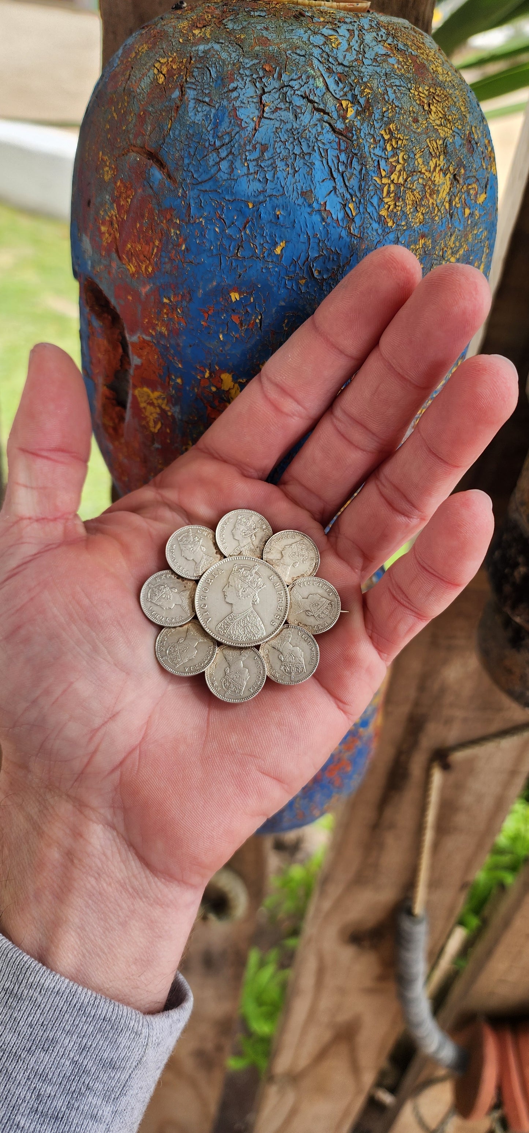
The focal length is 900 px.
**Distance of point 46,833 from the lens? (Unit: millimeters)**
237 millimeters or so.

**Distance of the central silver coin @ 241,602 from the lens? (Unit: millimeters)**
241 millimeters or so.

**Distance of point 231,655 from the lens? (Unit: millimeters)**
236 millimeters or so.

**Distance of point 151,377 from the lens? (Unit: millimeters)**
231 millimeters or so.

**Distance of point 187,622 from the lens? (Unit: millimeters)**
240 millimeters or so.

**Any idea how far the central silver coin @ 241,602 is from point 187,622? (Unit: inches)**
The distance is about 0.6 inches.

